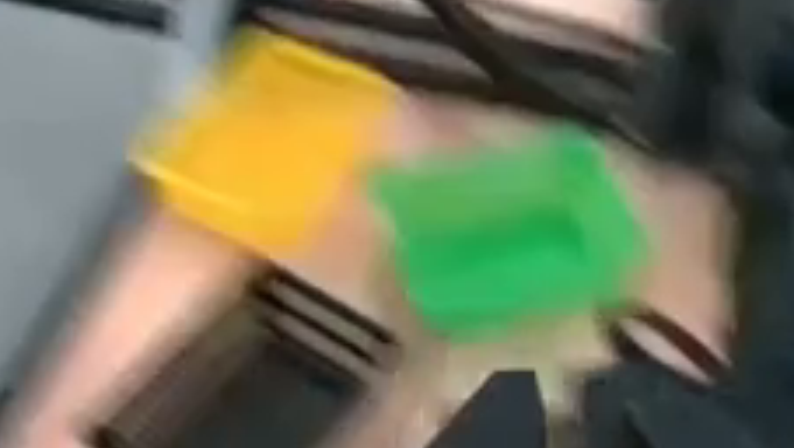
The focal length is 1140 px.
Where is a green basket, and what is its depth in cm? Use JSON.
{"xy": [515, 236], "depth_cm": 75.1}
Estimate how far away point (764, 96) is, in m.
0.377
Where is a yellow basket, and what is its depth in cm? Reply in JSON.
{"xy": [253, 162], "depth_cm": 78.4}
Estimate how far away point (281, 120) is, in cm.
82.1
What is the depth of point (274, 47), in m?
0.842
